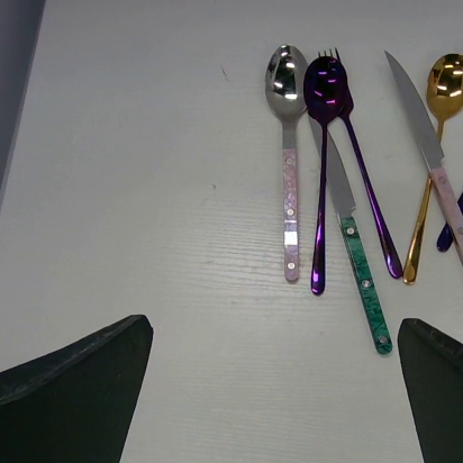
Approaching the pink-handled silver spoon at pixel (289, 157) to sweep it over to the teal-handled knife at pixel (361, 264): come at it from the right or left, in camera terms?
left

Pushing the teal-handled knife at pixel (361, 264) from its left side in the image, would it travel toward the edge or the middle of the photo?
the edge

Ranking the objects by how close they appear to the image's bottom edge, closest first, does the purple spoon at pixel (324, 169) rank above the teal-handled knife at pixel (361, 264)?
no

If y counts upward from the bottom of the image, does max(y of the gold spoon at pixel (448, 88), y of the purple spoon at pixel (324, 169)) equal the y of the gold spoon at pixel (448, 88)?
yes

If I poke the left side of the purple spoon at pixel (324, 169), as seen in the image, does it move closer to the gold spoon at pixel (448, 88)?
yes

If the gold spoon at pixel (448, 88) and the purple spoon at pixel (324, 169) were packed in a box in reverse order from how the photo shows them, which side would the purple spoon at pixel (324, 169) be on, left or right?
right

